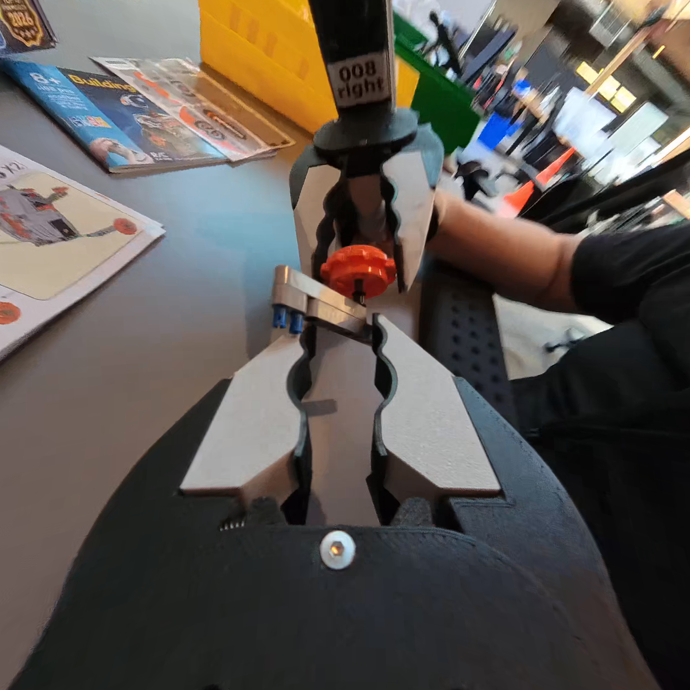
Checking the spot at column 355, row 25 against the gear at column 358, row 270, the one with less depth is the gear at column 358, row 270.
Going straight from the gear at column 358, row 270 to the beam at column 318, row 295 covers 32 mm.
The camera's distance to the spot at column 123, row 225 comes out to 206 mm.
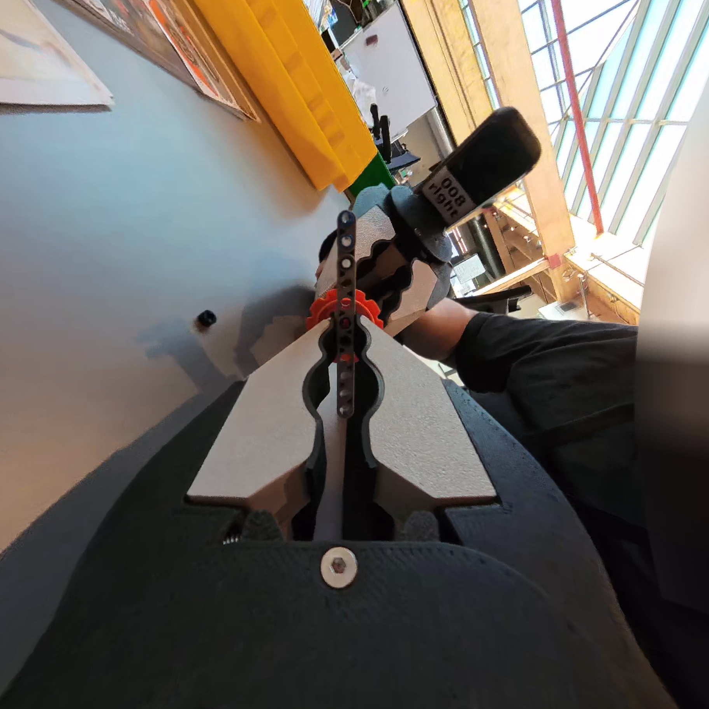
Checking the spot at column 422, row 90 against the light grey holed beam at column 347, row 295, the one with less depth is the light grey holed beam at column 347, row 295.
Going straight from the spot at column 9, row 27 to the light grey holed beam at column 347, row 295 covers 180 mm.
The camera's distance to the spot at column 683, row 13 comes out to 4002 mm.
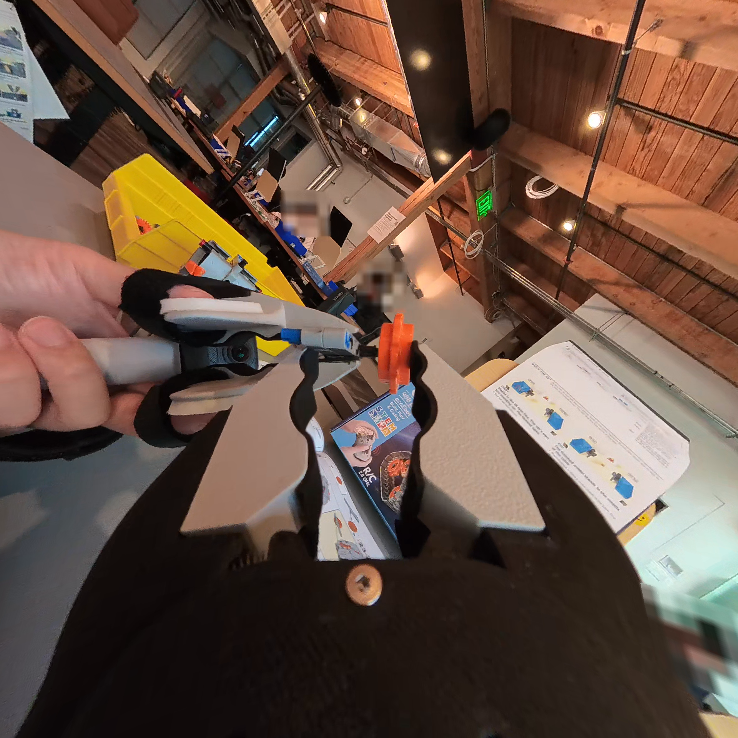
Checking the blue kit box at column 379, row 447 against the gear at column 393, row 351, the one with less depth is the gear.
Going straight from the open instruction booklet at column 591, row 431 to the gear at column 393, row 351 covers 547 mm.
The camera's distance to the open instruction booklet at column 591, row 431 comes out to 528 mm.
